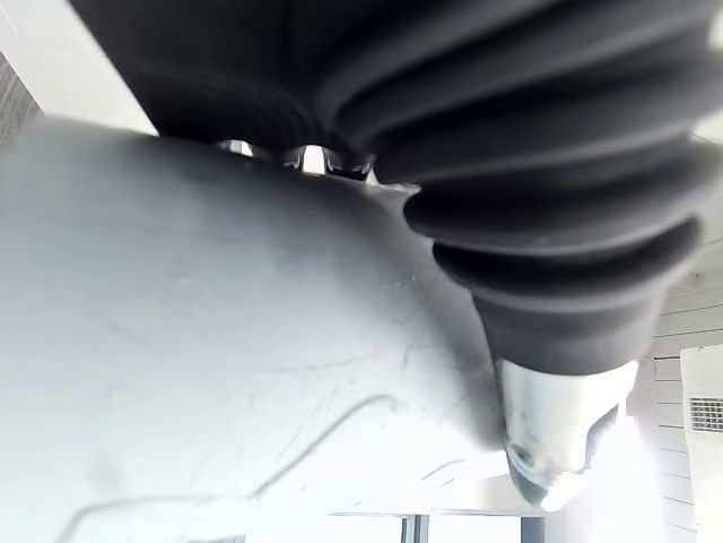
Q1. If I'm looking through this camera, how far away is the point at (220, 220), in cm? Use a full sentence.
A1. Measured from the camera, the point at (220, 220) is 7.6 centimetres away.

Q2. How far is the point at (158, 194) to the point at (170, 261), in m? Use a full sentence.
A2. From the point at (158, 194) to the point at (170, 261) it is 0.015 metres.

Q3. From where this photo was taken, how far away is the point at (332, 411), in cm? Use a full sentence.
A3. The point at (332, 411) appears at a camera distance of 7.6 centimetres.

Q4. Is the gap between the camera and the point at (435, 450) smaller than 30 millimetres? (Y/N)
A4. N

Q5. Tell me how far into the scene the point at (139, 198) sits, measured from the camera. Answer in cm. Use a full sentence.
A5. The camera is separated from the point at (139, 198) by 7.2 centimetres.

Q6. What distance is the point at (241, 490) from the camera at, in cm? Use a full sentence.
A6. The camera is separated from the point at (241, 490) by 6.8 centimetres.

